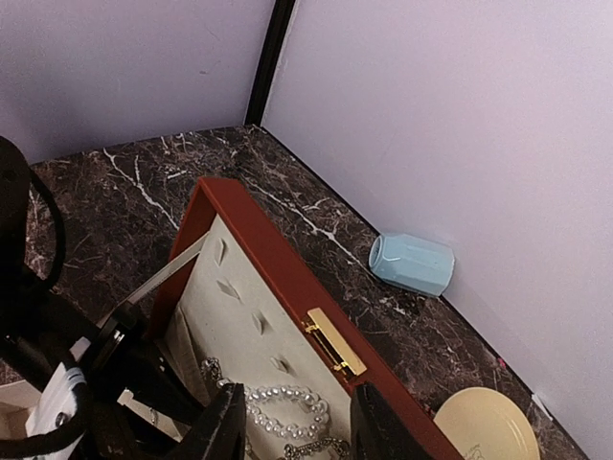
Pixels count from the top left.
> The pale blue cup near (412, 262) is less than 70 centimeters from camera, true?
yes
> The pale yellow plate near (488, 422) or the point at (349, 441), farther from camera?
the pale yellow plate near (488, 422)
> Estimate the distance from the camera to the point at (525, 262). In centimetres, please.
roughly 39.4 centimeters
> what depth is the point at (64, 431) at
In centimetres, please.
roughly 7.7 centimeters
